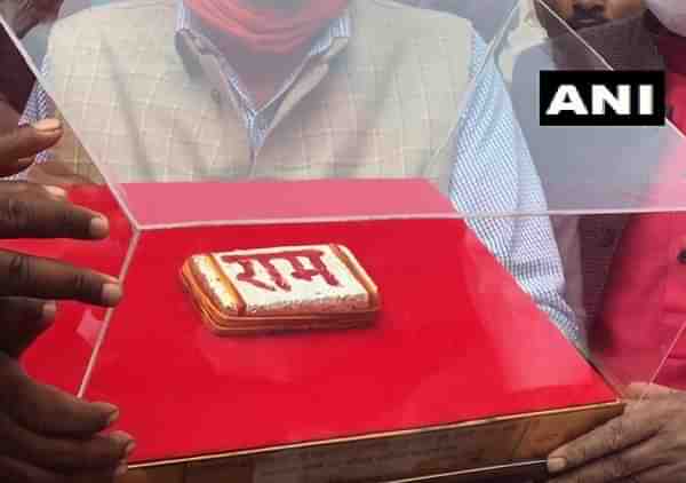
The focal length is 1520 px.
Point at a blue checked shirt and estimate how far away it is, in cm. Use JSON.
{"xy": [471, 163], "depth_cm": 122.8}
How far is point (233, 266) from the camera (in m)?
1.17
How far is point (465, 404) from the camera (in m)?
1.15
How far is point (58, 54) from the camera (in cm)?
105.9
